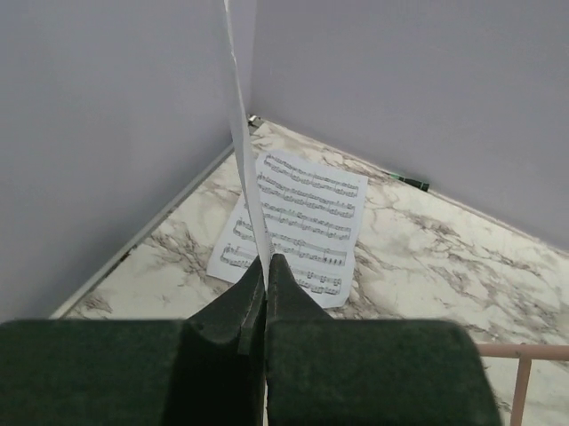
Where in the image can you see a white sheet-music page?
(237, 133)

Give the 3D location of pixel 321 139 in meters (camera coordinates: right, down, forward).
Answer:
(0.071, -0.162, 0.728)

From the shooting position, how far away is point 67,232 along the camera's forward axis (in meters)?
0.425

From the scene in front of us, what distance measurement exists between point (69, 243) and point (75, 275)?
0.182ft

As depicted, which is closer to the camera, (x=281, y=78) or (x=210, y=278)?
(x=210, y=278)

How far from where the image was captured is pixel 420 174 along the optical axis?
67.8 cm

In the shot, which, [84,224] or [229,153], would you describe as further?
[229,153]

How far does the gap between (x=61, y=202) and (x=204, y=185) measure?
0.770 ft

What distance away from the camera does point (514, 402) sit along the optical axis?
36.9 centimetres

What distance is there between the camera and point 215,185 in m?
0.602

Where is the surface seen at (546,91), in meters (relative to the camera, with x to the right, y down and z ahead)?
(0.373, -0.181, 0.496)

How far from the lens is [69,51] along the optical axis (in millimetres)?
329

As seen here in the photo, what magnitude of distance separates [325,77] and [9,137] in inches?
19.30

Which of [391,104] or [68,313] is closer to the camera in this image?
[68,313]

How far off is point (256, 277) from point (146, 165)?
452 mm

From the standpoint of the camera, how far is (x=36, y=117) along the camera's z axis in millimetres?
326

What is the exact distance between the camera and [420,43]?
53.1cm

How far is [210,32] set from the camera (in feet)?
1.696
